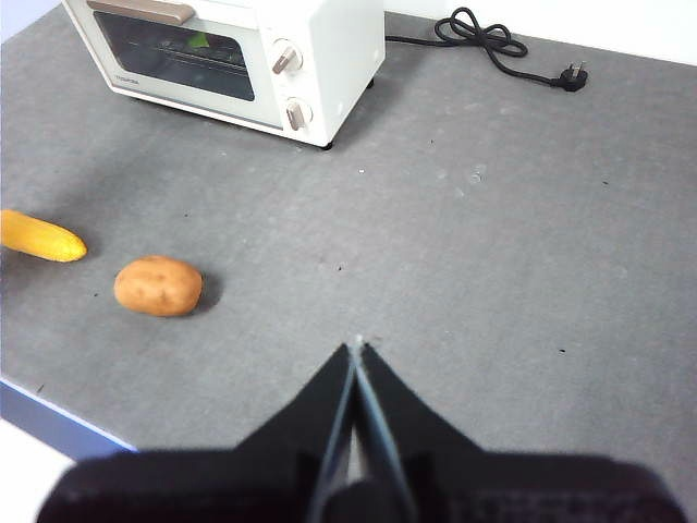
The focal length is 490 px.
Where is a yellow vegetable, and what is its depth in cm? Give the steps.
Position in the image: (27, 234)
Endpoints: (35, 255), (46, 222)
Size in the image = √((46 - 35)² + (255 - 222)²) = 35 px
Actual size ≈ 4.0 cm
Distance = focal length · actual size / size in the image = 490 · 4.0 / 35 = 56.0 cm
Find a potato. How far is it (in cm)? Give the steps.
Position in the image: (158, 286)
Endpoints: (117, 275), (200, 295)
Size in the image = √((200 - 117)² + (295 - 275)²) = 85 px
Actual size ≈ 8.8 cm
Distance = focal length · actual size / size in the image = 490 · 8.8 / 85 = 50.7 cm
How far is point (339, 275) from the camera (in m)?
0.561
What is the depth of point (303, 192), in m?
0.638
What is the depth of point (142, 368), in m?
0.508
